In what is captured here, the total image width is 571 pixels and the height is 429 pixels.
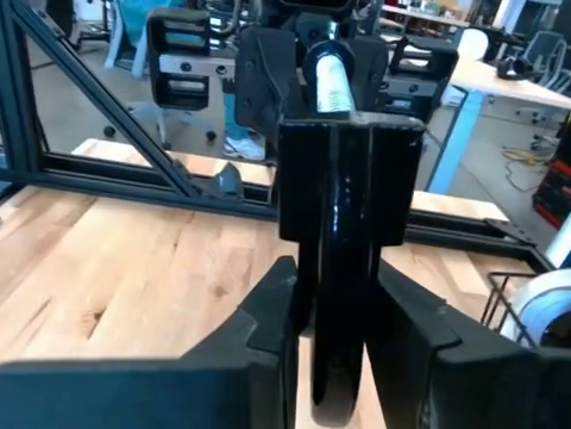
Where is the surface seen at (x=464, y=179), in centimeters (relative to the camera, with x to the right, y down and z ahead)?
(119.1, -23.4, 254.9)

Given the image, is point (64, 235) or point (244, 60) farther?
point (64, 235)

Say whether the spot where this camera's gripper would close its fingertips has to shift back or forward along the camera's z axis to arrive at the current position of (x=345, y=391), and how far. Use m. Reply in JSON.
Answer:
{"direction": "back", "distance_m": 0.023}

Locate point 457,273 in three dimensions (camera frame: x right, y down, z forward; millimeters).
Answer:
(228, 78, 508)

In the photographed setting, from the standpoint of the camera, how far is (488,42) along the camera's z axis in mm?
3562

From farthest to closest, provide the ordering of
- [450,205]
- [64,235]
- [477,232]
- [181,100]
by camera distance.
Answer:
1. [450,205]
2. [477,232]
3. [64,235]
4. [181,100]

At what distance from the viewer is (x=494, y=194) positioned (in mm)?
2410

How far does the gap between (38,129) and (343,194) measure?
1.840ft

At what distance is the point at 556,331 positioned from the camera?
356 millimetres

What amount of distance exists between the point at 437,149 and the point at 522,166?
0.749 m

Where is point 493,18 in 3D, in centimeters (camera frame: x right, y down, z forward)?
(204.1, -192.4, 373.5)

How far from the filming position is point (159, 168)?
1.697 ft

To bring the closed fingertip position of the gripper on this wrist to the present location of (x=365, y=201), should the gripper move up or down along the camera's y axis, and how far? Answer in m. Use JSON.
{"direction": "up", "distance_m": 0.021}

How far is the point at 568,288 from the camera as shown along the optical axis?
0.324 meters

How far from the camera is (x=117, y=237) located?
0.461 m

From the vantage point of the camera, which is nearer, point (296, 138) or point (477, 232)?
point (296, 138)

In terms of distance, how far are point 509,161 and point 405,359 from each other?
3.484 metres

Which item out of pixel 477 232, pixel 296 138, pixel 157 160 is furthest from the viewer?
pixel 477 232

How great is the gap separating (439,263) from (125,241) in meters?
0.405

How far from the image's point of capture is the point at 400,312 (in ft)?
0.242

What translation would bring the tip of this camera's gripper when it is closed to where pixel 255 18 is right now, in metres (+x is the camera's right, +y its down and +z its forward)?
(-0.029, -0.129, 0.109)

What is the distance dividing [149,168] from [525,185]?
9.160ft

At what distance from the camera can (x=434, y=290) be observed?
0.471 m

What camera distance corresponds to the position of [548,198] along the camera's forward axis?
87.73 inches

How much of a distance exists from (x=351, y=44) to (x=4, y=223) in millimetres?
447

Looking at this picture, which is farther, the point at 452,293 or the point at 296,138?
the point at 452,293

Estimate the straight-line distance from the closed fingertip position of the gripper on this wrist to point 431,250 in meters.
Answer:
0.480
